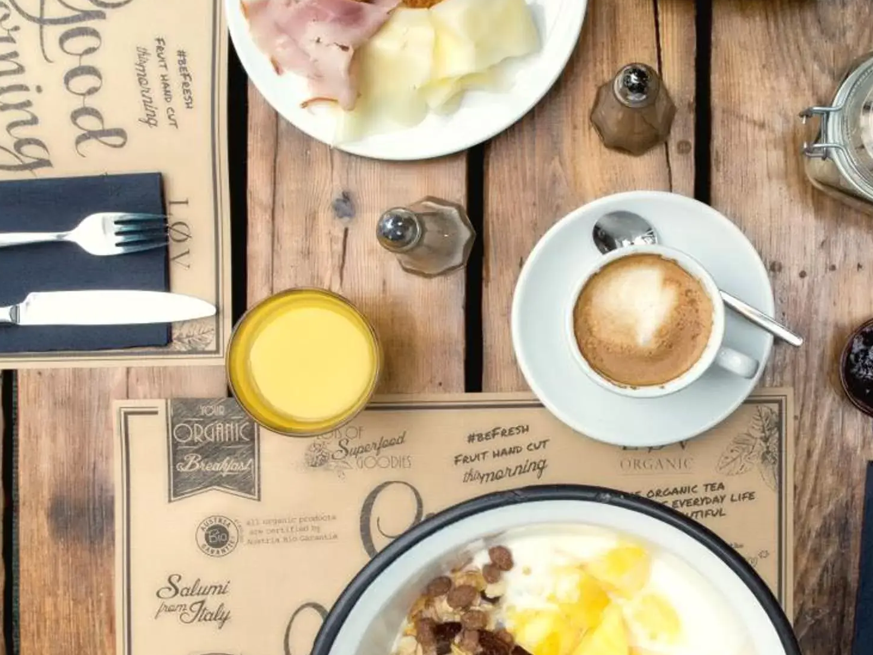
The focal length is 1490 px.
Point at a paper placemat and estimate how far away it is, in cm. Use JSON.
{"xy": [318, 524], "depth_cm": 86.0}
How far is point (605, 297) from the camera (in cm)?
81.6
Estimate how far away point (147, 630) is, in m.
0.867
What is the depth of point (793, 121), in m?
0.860
